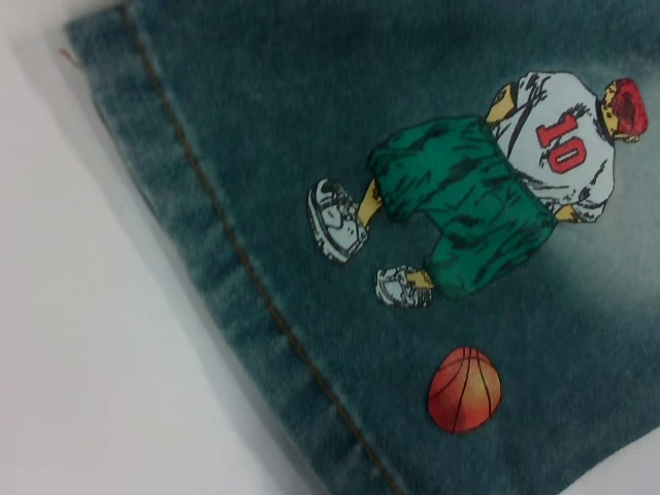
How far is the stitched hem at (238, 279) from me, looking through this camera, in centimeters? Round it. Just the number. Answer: 17
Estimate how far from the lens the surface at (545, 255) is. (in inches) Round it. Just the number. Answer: 9
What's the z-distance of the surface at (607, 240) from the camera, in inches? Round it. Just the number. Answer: 10
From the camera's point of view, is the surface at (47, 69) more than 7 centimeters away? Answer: Yes.
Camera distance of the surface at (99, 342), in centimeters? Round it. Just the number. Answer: 16
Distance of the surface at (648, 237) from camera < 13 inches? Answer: Yes.
